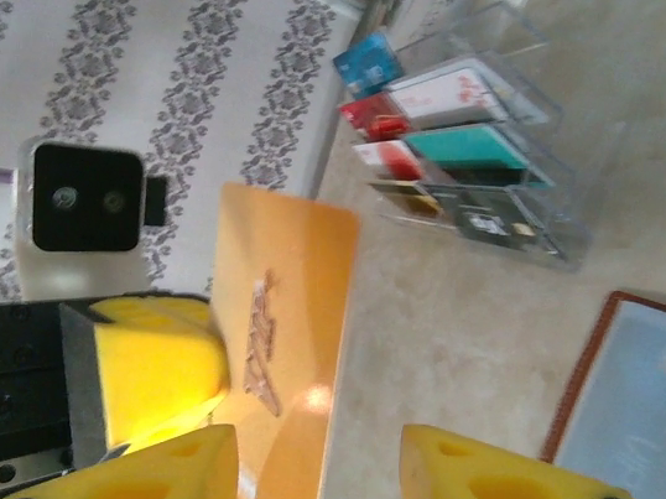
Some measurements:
Prompt: Does pixel [318, 375] fall at a range of less than 80 millimeters from the camera? (yes/no)
Response: no

Prompt: What's the as-the-crow-flies distance from pixel [230, 201] to pixel [162, 377]?
Response: 51 millimeters

Prompt: What distance is pixel [230, 201] from the camera at?
Response: 126 millimeters

Prompt: What's the distance to pixel [602, 451] from the camera position?
Response: 208 millimeters

Prompt: Less than 400 millimeters from the camera: is that where pixel [225, 108] is? (yes/no)
Response: no

Prompt: Is it the case that pixel [109, 353] lies farther from the camera than pixel [344, 478]? (yes/no)
Response: no

Prompt: Checking: how far is pixel [602, 451] from pixel [318, 375]?
Response: 170 millimeters

